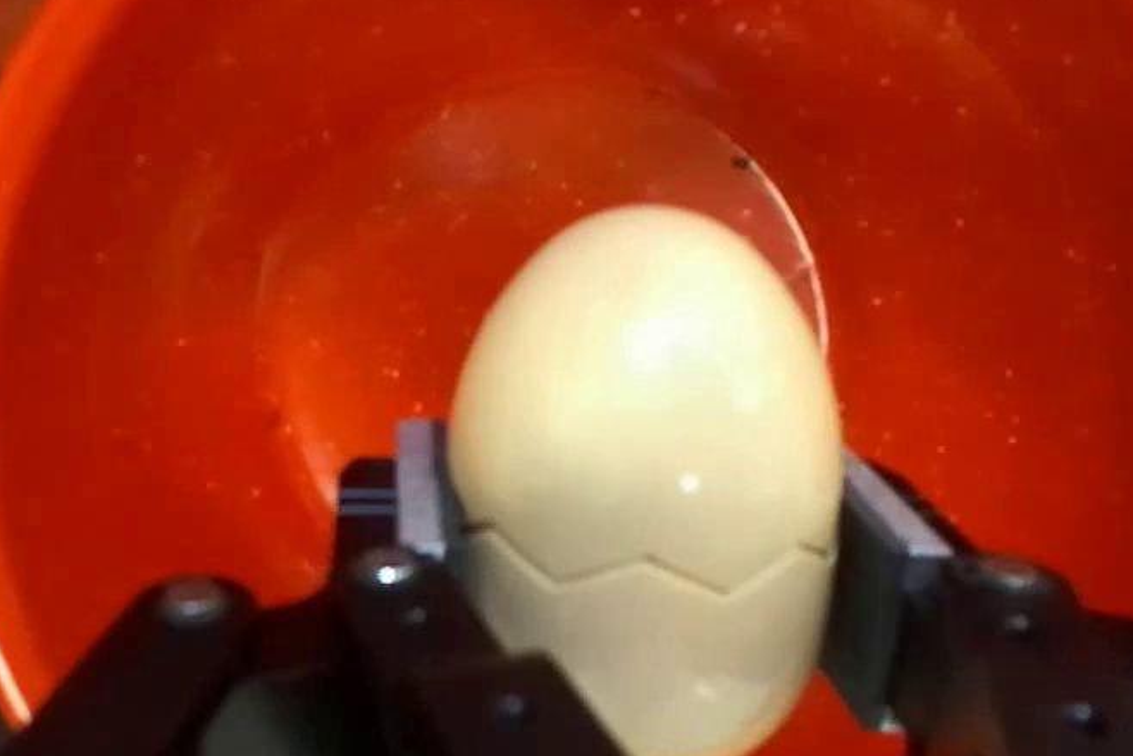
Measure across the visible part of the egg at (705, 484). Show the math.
Actual size ≈ 4.2 cm
Edge pixels: (466, 524), (842, 462)
Apparent size = sqrt((842 - 466)^2 + (524 - 462)^2) = 381 px
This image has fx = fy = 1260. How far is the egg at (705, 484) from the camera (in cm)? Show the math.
Depth = focal length * actual size / apparent size = 1260 * 4.2 / 381 = 13.9 cm
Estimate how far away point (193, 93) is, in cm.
16.3
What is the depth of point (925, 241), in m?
0.182
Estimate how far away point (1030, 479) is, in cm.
17.3
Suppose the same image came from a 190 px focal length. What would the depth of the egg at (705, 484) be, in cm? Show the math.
Depth = focal length * actual size / apparent size = 190 * 4.2 / 381 = 2.1 cm
